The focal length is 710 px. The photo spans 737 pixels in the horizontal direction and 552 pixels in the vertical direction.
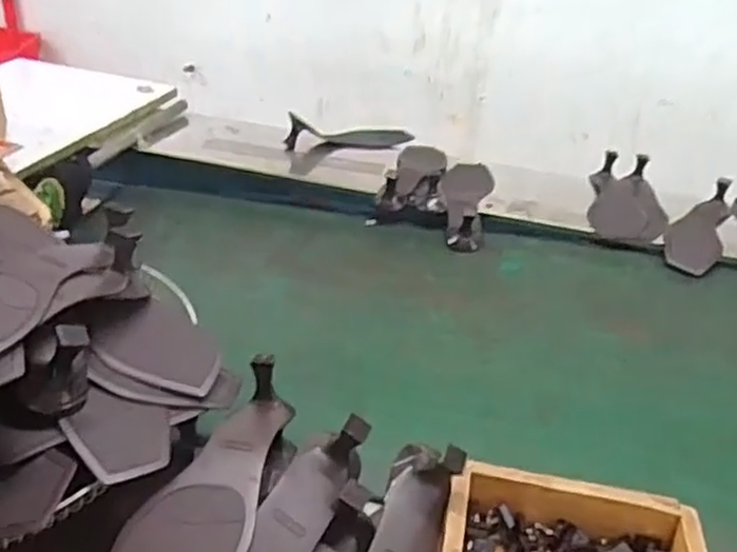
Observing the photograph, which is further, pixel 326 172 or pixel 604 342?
pixel 326 172

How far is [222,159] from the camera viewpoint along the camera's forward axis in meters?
1.231

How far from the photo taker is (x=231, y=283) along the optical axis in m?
0.970

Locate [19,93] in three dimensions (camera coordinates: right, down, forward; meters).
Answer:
(-0.611, -0.320, 1.229)

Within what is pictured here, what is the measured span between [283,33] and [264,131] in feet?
2.752

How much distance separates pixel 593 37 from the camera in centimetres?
184.3

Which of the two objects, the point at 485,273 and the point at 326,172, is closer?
the point at 485,273

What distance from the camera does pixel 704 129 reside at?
1836 millimetres

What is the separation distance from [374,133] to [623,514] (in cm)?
87.8

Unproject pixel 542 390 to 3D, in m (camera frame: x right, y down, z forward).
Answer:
(0.188, 0.124, 0.780)

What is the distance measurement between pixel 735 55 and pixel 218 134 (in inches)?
50.71

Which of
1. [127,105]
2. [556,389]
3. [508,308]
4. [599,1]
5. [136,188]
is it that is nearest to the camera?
[556,389]

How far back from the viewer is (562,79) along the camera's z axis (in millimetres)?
1909

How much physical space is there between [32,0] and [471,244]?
182.9cm

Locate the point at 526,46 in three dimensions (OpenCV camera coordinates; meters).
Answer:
(0.410, -0.595, 1.874)

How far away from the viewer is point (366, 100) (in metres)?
2.022

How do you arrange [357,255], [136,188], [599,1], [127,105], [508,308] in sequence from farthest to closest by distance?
1. [599,1]
2. [127,105]
3. [136,188]
4. [357,255]
5. [508,308]

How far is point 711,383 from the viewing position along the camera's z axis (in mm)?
803

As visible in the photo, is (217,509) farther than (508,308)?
No

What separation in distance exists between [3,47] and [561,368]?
190.3 centimetres

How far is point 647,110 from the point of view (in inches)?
74.45

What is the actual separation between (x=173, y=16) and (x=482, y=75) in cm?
92.3

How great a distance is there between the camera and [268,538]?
1.600ft
